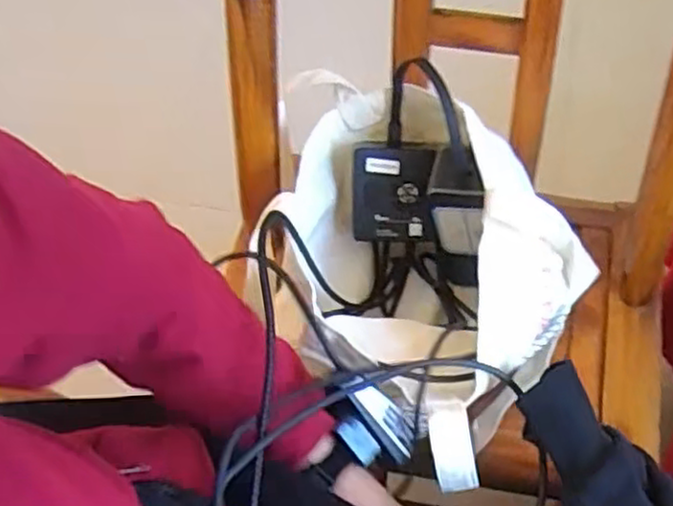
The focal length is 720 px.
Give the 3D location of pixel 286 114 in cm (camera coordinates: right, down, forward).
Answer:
(-3.8, -11.8, 65.6)

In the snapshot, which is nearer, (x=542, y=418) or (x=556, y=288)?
(x=542, y=418)

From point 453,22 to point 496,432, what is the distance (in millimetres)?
327

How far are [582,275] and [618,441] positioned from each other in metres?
0.21

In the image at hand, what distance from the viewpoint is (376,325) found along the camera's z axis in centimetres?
54.0

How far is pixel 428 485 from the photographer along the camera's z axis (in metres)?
0.65

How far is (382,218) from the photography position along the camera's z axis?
2.001 ft

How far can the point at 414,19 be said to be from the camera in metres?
0.59

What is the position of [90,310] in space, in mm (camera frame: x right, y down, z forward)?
(-105, 27, 332)

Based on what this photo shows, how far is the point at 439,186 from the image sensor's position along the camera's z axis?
1.787ft

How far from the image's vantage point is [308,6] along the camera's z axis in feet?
3.16

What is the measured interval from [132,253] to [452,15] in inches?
13.65

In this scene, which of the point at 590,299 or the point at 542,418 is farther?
the point at 590,299

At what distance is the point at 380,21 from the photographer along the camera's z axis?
0.96 m

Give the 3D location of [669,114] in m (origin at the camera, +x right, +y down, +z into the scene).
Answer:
(0.245, -0.100, 0.508)

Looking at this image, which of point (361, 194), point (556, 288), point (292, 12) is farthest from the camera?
point (292, 12)

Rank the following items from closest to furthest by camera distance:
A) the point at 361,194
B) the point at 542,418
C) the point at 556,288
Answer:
the point at 542,418 < the point at 556,288 < the point at 361,194

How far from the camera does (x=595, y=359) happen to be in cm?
58.7

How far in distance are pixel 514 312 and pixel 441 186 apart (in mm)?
115

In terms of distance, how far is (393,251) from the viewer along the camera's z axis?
0.63 m

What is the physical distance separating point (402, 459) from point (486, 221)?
0.554 ft

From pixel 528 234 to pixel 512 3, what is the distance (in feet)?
0.60
